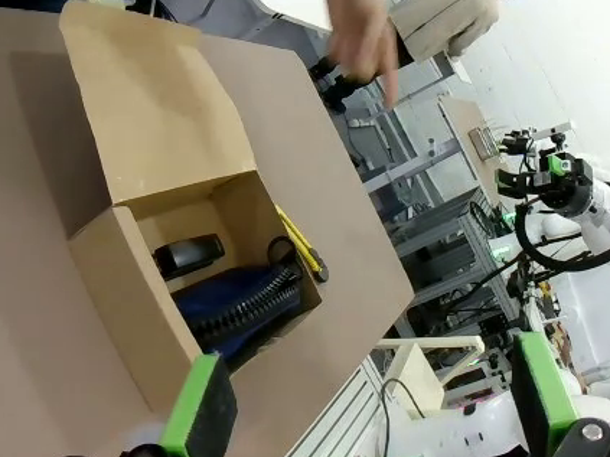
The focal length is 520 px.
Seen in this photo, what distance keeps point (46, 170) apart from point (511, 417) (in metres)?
0.823

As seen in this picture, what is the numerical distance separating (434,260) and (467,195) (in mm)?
487

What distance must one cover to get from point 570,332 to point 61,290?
2.528 meters

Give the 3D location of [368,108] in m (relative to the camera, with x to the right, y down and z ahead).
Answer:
(0.472, -0.906, 3.866)

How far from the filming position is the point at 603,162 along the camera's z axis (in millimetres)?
3539

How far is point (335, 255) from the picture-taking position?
88.7 centimetres

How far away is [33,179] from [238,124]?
0.262m

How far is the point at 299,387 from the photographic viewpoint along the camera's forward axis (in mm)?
665

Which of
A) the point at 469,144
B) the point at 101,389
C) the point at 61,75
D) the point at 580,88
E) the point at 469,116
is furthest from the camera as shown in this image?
the point at 580,88

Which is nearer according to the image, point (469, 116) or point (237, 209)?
point (237, 209)

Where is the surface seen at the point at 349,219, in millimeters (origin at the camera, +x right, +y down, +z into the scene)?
(84, -16, 982)

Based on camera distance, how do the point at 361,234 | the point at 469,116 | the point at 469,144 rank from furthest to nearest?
the point at 469,116, the point at 469,144, the point at 361,234

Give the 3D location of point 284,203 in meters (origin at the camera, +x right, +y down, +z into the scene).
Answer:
(-0.032, -0.038, 0.818)

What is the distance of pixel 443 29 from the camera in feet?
8.244

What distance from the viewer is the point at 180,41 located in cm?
59.3

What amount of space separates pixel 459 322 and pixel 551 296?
1.701 feet

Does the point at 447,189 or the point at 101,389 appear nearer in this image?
the point at 101,389

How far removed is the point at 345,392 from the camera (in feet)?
3.233

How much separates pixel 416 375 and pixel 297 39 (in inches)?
106.56

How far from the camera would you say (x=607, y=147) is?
3.500 metres

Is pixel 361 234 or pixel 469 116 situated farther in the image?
pixel 469 116

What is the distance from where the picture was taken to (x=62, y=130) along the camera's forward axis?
506mm

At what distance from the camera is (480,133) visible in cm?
270.8
